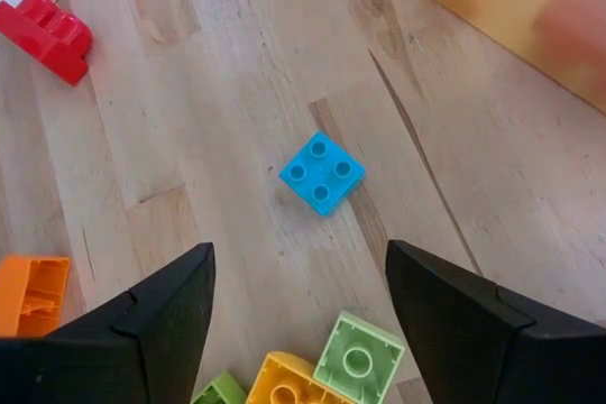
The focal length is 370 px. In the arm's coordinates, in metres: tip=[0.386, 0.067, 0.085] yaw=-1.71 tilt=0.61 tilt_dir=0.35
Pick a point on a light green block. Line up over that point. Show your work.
Light green block: at (359, 358)
Going straight down, the gripper lands at: (346, 263)
Offset right in the image ≈ 0.007 m
Offset up in the image ≈ -0.043 m
Image right, in the arm's axes = (cos(yaw), sin(yaw)) = (cos(-1.71), sin(-1.71)) = (-0.139, -0.990)
Image up, in the arm's axes = (-sin(yaw), cos(yaw)) = (0.990, -0.139)
Move = offset right × image right + offset up × image up = 0.007 × (-0.139, -0.990) + (-0.043) × (0.990, -0.139) = (-0.044, -0.001) m
Goal = tip + move = (0.386, 0.067) + (-0.044, -0.001) = (0.342, 0.066) m
Distance to move = √((-0.044)² + (-0.001)²) = 0.044 m
Lined up to begin with (within 0.02 m)? 0.044 ≥ 0.02, so no
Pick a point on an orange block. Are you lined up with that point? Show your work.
Orange block: at (11, 296)
Going straight down, the gripper lands at: (346, 263)
Offset right in the image ≈ -0.186 m
Offset up in the image ≈ -0.021 m
Image right, in the arm's axes = (cos(yaw), sin(yaw)) = (cos(-1.71), sin(-1.71)) = (-0.139, -0.990)
Image up, in the arm's axes = (-sin(yaw), cos(yaw)) = (0.990, -0.139)
Move = offset right × image right + offset up × image up = -0.186 × (-0.139, -0.990) + (-0.021) × (0.990, -0.139) = (0.005, 0.187) m
Goal = tip + move = (0.386, 0.067) + (0.005, 0.187) = (0.391, 0.254) m
Distance to move = √(0.005² + 0.187²) = 0.187 m
Lined up (within 0.02 m)? 0.187 ≥ 0.02, so no
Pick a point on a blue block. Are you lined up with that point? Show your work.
Blue block: at (320, 172)
Going straight down, the gripper lands at: (346, 263)
Offset right in the image ≈ -0.009 m
Offset up in the image ≈ 0.045 m
Image right, in the arm's axes = (cos(yaw), sin(yaw)) = (cos(-1.71), sin(-1.71)) = (-0.139, -0.990)
Image up, in the arm's axes = (-sin(yaw), cos(yaw)) = (0.990, -0.139)
Move = offset right × image right + offset up × image up = -0.009 × (-0.139, -0.990) + 0.045 × (0.990, -0.139) = (0.046, 0.003) m
Goal = tip + move = (0.386, 0.067) + (0.046, 0.003) = (0.432, 0.070) m
Distance to move = √(0.046² + 0.003²) = 0.046 m
Lined up (within 0.02 m)? 0.046 ≥ 0.02, so no
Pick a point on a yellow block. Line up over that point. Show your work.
Yellow block: at (285, 383)
Going straight down, the gripper lands at: (346, 263)
Offset right in the image ≈ -0.027 m
Offset up in the image ≈ -0.057 m
Image right, in the arm's axes = (cos(yaw), sin(yaw)) = (cos(-1.71), sin(-1.71)) = (-0.139, -0.990)
Image up, in the arm's axes = (-sin(yaw), cos(yaw)) = (0.990, -0.139)
Move = offset right × image right + offset up × image up = -0.027 × (-0.139, -0.990) + (-0.057) × (0.990, -0.139) = (-0.053, 0.035) m
Goal = tip + move = (0.386, 0.067) + (-0.053, 0.035) = (0.333, 0.102) m
Distance to move = √((-0.053)² + 0.035²) = 0.064 m
Lined up to begin with (within 0.02 m)? 0.064 ≥ 0.02, so no
